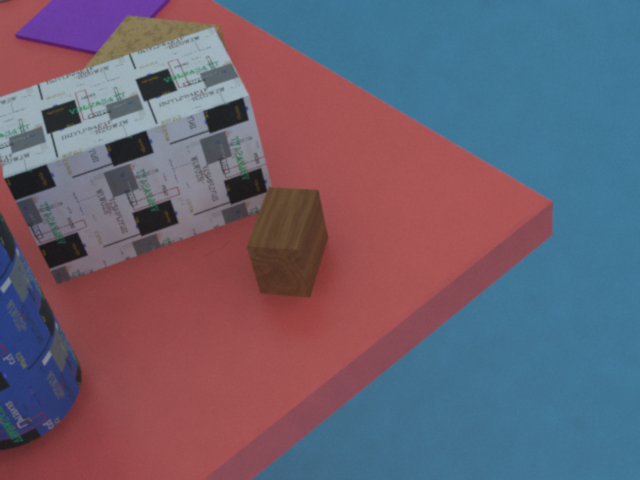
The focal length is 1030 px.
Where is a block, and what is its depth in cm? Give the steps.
Location: (288, 242)
Edges: (283, 294), (291, 188)
Size in the image = √((291 − 283)² + (294 − 188)²) = 106 px
Actual size ≈ 5.4 cm
Depth = focal length × actual size / size in the image = 1030 × 5.4 / 106 = 52.5 cm
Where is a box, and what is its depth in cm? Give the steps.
Location: (133, 154)
Edges: (13, 196), (252, 110)
Size in the image = √((252 − 13)² + (196 − 110)²) = 254 px
Actual size ≈ 12.7 cm
Depth = focal length × actual size / size in the image = 1030 × 12.7 / 254 = 51.5 cm
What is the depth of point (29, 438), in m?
0.480
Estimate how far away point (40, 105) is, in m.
0.538
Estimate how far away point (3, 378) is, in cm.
45.0
